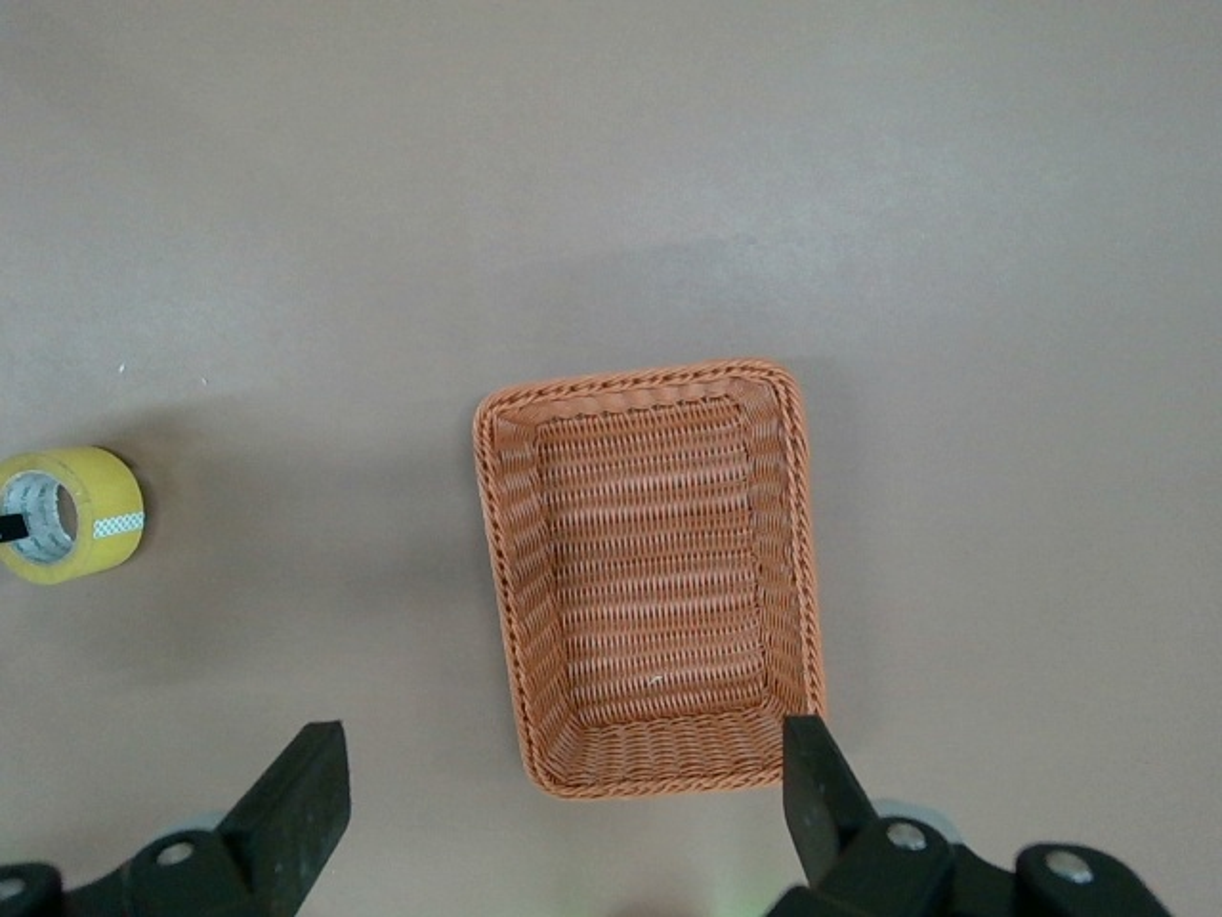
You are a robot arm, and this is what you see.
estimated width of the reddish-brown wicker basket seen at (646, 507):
241 mm
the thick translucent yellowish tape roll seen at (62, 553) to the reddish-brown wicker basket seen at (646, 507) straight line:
496 mm
